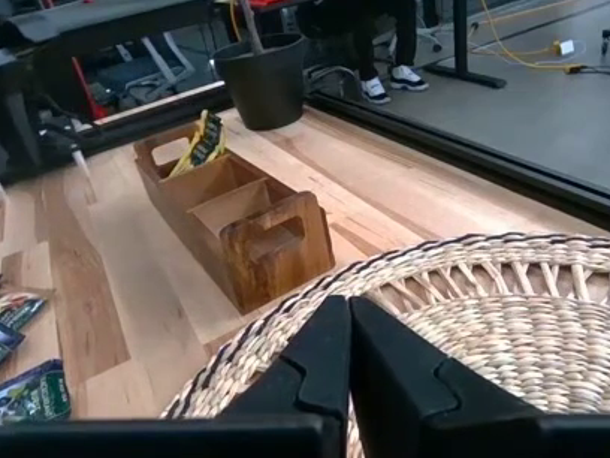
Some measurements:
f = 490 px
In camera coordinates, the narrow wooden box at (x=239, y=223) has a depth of three hundred eight millimetres.
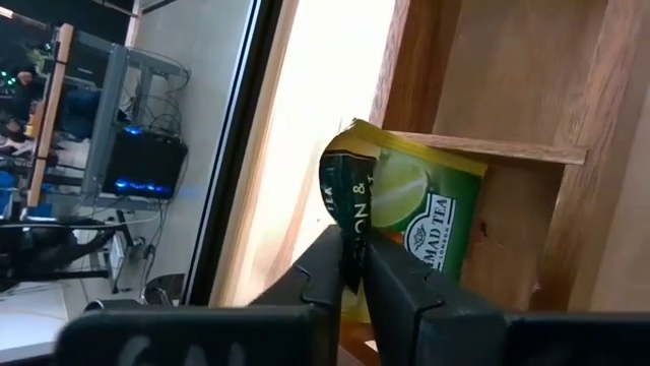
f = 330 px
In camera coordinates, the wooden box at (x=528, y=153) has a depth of ninety-three millimetres.
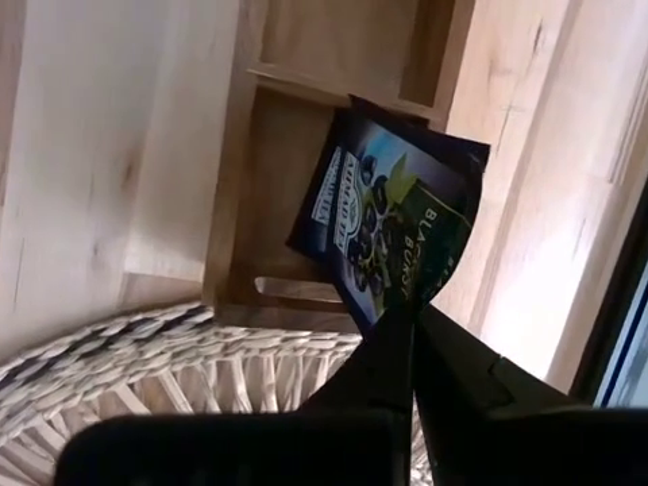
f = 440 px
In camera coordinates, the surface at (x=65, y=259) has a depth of one hundred ninety-two millimetres.
